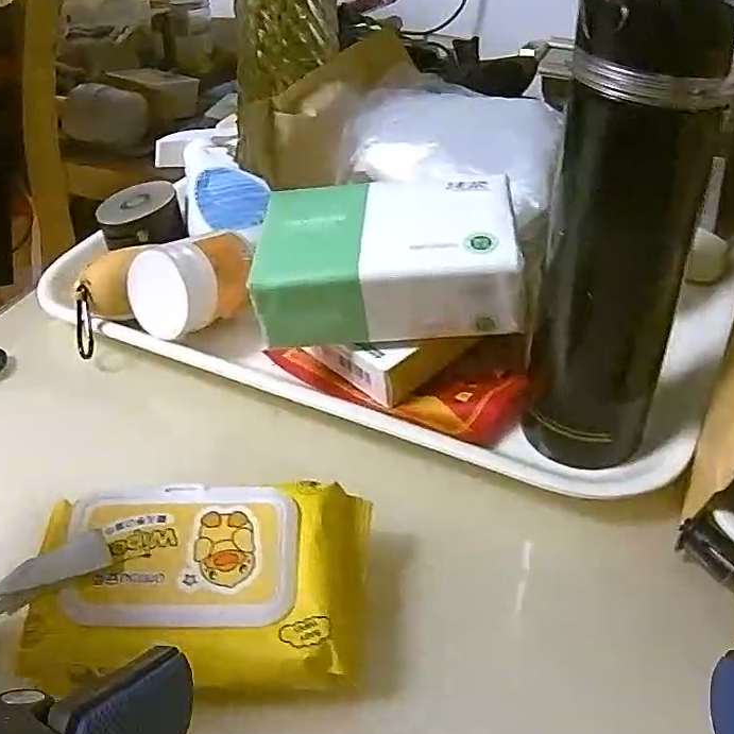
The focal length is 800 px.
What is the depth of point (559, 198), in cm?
33.1
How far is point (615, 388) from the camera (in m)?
0.37
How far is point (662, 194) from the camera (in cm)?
29.8
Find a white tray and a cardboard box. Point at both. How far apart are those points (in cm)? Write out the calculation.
White tray: at (227, 352), depth ~ 44.5 cm
Cardboard box: at (374, 260), depth ~ 37.1 cm
Gap in the image plane ~ 9.7 cm
Depth gap = 44.5 - 37.1 = 7.4 cm
Straight-line distance = sqrt(gap in the image plane**2 + depth gap**2) = sqrt(9.7**2 + 7.4**2) = 12.2 cm
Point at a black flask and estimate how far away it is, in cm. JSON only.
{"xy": [658, 78], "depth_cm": 26.1}
